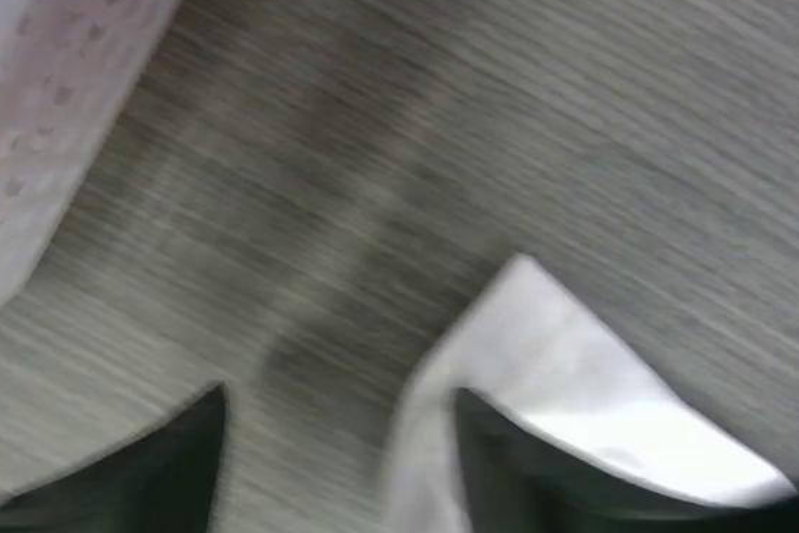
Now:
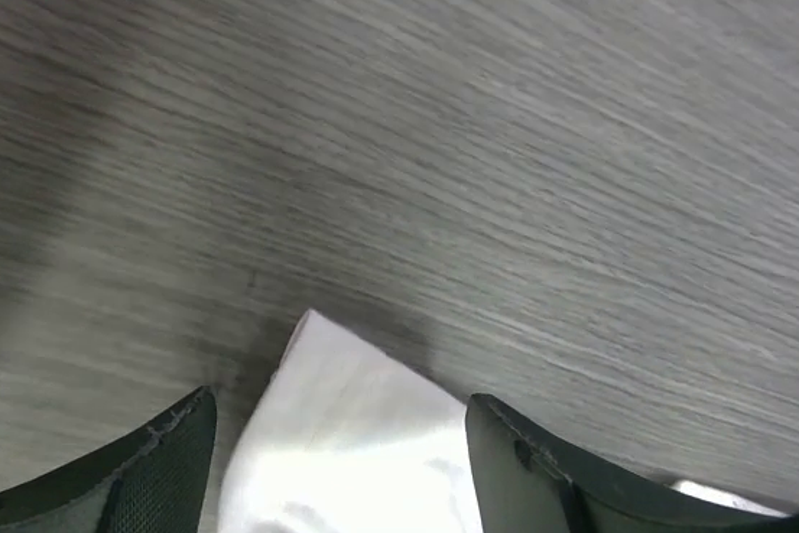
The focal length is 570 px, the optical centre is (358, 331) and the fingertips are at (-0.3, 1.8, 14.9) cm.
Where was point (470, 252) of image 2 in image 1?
[760, 256]
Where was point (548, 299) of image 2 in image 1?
out of view
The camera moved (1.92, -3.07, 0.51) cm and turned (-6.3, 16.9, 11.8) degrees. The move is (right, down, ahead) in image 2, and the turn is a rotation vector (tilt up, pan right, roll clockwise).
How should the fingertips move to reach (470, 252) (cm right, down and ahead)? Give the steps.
Same point in image 1: (760, 256)
Lens distortion: small
Without the rotation = (760, 256) rotated by (6.3, -16.9, -11.8) degrees = (528, 150)
Parallax in y = 150 − 252 = -102 px
Pixels from centre = 150 − 331 = -181 px
Depth = (focal length × move down − pixels from centre × move ahead) ÷ parallax = (570 × (-3.07) − (-181) × 0.51) ÷ (-102) = (-1749.9 − (-92.31)) ÷ (-102) = -1657.59 ÷ (-102) = 16.3 cm
Right of the camera = (x − centre x) × depth ÷ focal length = (470 − 358) × 16.3 ÷ 570 = 3.2 cm
Down from the camera = (y − centre y) × depth ÷ focal length = (252 − 331) × 16.3 ÷ 570 = -2.3 cm
Offset = (right, down, depth) − fingertips = (3.2, -2.3, 16.3) − (-0.3, 1.8, 14.9) = (3.5, -4.1, 1.4) cm
Would closing now pinch that exact spot? no
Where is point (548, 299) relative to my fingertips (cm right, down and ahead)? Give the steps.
Same point in image 1: out of view, so can't triangulate
Depth by eye ≈ 17.1 cm
Right of the camera = (x − centre x) × depth ÷ focal length = (548 − 358) × 17.1 ÷ 570 = 5.7 cm
Down from the camera = (y − centre y) × depth ÷ focal length = (299 − 331) × 17.1 ÷ 570 = -1.0 cm
Offset = (right, down, depth) − fingertips = (5.7, -1.0, 17.1) − (-0.3, 1.8, 14.9) = (6.0, -2.8, 2.2) cm
Would closing now pinch that exact spot? no
